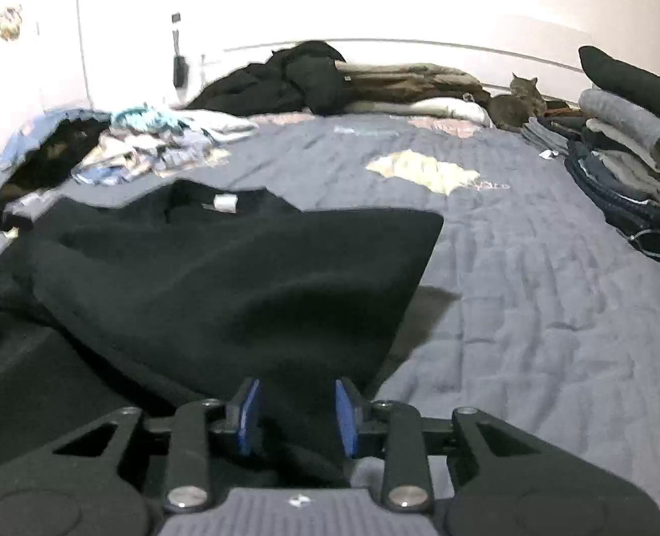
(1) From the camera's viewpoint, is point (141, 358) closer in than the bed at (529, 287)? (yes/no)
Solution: Yes.
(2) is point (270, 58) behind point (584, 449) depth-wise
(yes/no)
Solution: Yes.
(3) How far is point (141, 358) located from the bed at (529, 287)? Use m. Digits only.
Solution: 0.341
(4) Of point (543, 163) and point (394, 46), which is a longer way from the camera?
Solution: point (394, 46)
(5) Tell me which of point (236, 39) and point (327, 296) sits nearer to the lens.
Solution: point (327, 296)
